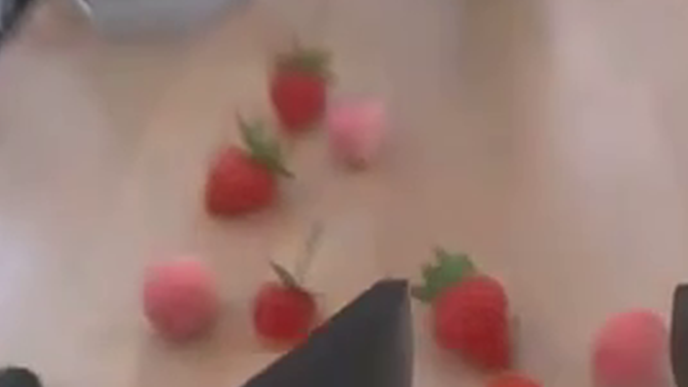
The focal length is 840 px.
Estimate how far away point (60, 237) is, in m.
0.411
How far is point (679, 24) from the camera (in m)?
0.500
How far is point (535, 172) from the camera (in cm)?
41.0
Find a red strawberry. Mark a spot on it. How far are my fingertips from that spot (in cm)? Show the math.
Where the fingertips would meet: at (552, 340), depth ≈ 10.9 cm
Red strawberry: at (463, 293), depth ≈ 31.7 cm
Forward = object depth − fingertip depth = 31.7 − 10.9 = 20.8 cm
Right of the fingertips ≈ -1.4 cm
Down from the fingertips ≈ 1.8 cm
Straight-line distance = √(forward² + right² + down²) = √(20.8² + (-1.4)² + 1.8²) = 20.9 cm
